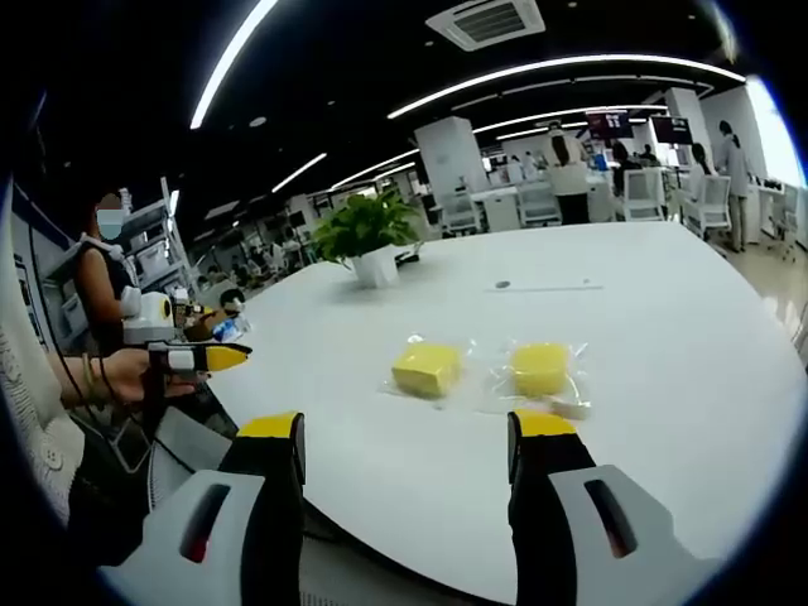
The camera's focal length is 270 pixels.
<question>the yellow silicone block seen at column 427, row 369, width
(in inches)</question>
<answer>3.9in</answer>
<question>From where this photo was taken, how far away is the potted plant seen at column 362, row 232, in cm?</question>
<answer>79.1cm</answer>
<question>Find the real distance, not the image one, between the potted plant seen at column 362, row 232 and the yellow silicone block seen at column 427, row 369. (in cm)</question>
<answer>54.4cm</answer>
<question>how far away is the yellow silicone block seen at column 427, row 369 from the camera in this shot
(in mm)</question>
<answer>368mm</answer>
